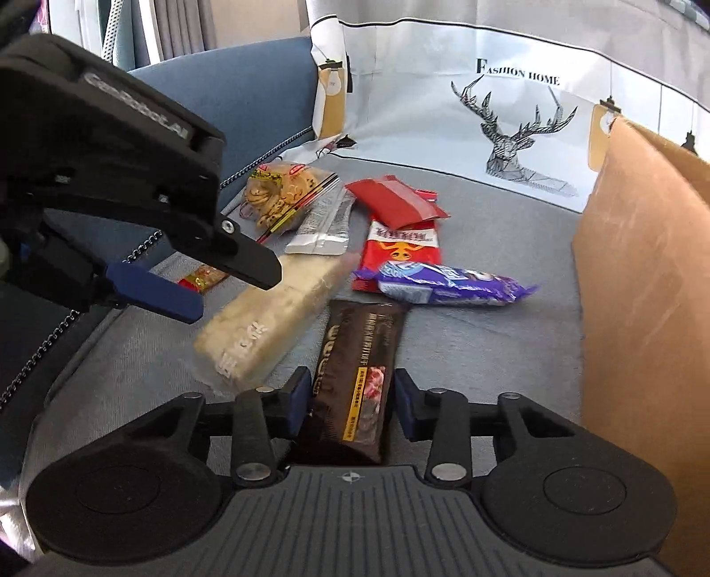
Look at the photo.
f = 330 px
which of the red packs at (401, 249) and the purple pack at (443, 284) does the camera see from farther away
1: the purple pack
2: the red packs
2
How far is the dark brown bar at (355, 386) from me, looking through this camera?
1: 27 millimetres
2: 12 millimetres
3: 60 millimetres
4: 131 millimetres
4
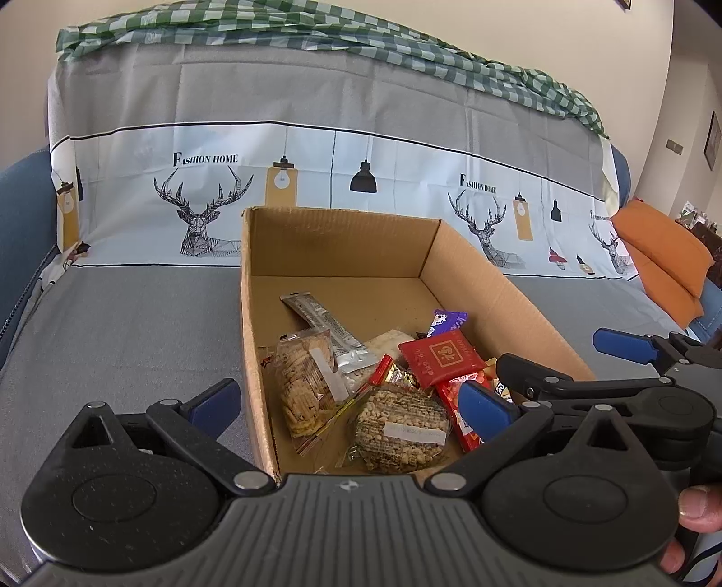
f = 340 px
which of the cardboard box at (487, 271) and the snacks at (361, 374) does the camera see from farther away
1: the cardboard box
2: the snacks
1
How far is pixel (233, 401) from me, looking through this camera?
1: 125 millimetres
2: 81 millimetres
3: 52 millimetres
1
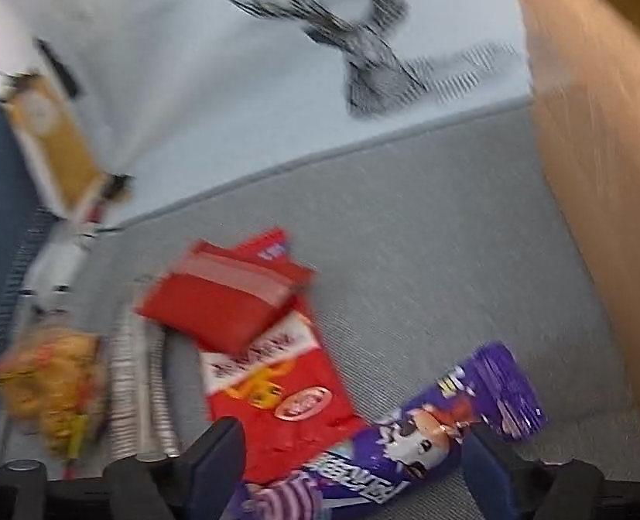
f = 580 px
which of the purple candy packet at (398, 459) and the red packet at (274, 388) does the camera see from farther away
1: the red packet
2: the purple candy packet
1
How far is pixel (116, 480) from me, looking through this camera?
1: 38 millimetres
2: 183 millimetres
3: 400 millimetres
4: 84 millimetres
4
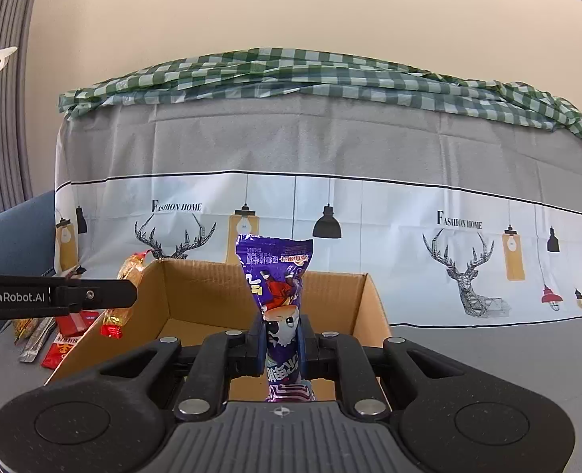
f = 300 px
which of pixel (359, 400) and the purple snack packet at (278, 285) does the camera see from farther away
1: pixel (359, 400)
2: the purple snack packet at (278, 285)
2
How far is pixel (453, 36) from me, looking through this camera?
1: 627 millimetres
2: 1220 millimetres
1
